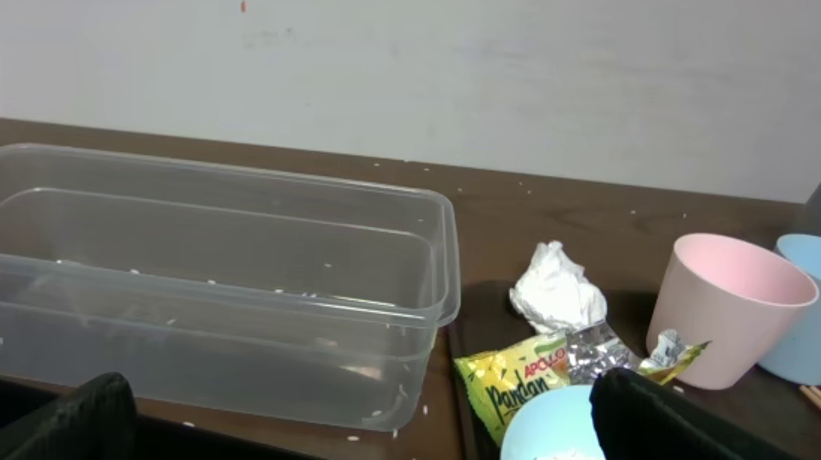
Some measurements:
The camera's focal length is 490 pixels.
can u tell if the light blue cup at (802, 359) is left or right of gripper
Right
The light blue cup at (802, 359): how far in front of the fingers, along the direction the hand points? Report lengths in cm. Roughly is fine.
Approx. 18 centimetres
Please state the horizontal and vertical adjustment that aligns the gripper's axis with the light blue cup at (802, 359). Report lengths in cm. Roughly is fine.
29 centimetres to the right; 15 centimetres down
